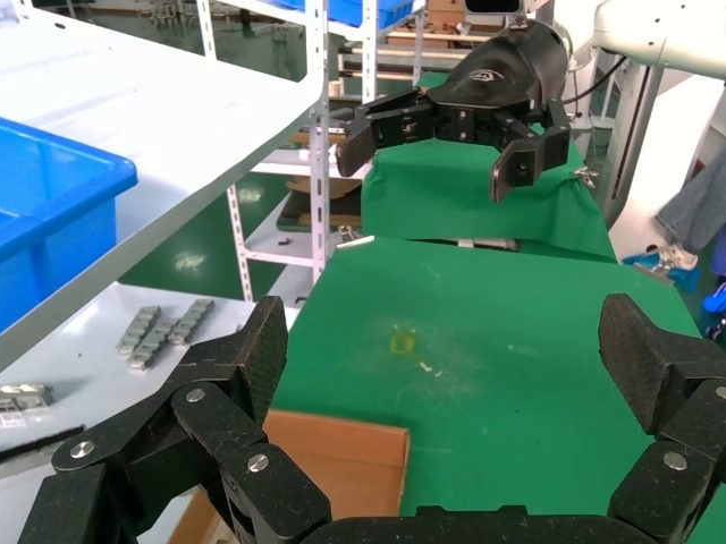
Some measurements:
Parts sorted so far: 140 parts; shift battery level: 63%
**Question:** Which of pixel column 489, row 342 and pixel column 126, row 237 is the camera farther from?
**Answer:** That would be pixel column 489, row 342.

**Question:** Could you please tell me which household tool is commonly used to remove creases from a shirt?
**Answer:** A clothes iron

**Question:** Checking: how far is the cardboard box @ column 338, row 459 from my camera right now (centimeters)? A rough figure will do.
**Answer:** The cardboard box @ column 338, row 459 sits about 54 centimeters away.

**Question:** is pixel column 629, row 443 further away than 40 centimeters from cam
**Answer:** yes

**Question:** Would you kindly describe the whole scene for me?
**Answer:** The view looks over a green-covered work surface, with black gripper fingers in the foreground and another black gripper on a robot arm beyond it. On the left are white shelves holding a blue plastic bin and some small grey parts, with an open cardboard box near the bottom. The setting looks like an indoor workshop with a green floor.

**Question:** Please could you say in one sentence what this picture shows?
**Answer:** It shows a robot workstation with black grippers around a green work surface, next to white metal shelving.

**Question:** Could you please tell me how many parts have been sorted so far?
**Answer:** 140 parts

**Question:** How far into the scene is pixel column 285, row 116, counting from the camera (centimeters)? A rough figure will do.
**Answer:** I'd say 61 centimeters.

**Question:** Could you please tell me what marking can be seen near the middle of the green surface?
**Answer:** There is a small yellow, roughly square outline on it, with some pale scuffs nearby.

